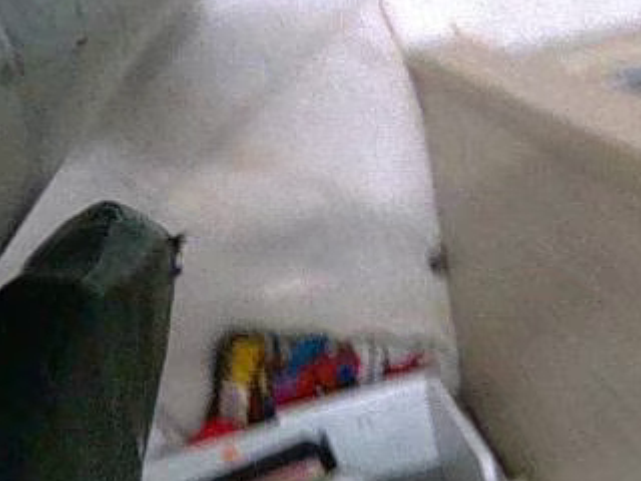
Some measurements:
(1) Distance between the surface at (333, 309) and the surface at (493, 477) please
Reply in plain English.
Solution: Around 20.5 cm, point to point.
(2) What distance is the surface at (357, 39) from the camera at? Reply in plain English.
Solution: Its depth is about 63.1 cm.
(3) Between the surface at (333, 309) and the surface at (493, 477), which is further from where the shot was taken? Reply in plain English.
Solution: My answer is the surface at (333, 309).
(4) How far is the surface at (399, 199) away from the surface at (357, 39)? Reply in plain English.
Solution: The distance is about 13.8 cm.
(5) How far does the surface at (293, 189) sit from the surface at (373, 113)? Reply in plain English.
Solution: approx 9.0 cm
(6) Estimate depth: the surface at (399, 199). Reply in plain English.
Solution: Estimated at 68.2 cm.
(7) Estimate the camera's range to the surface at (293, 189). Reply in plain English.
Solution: Roughly 66.8 cm from the viewpoint.
